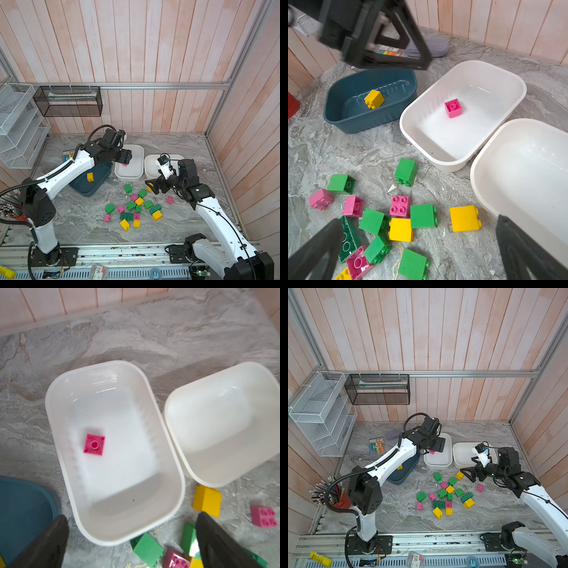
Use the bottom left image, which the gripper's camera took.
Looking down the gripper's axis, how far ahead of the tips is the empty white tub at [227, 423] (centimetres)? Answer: Approx. 24.7 centimetres.
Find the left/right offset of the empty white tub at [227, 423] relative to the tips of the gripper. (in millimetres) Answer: 212 millimetres right or so.
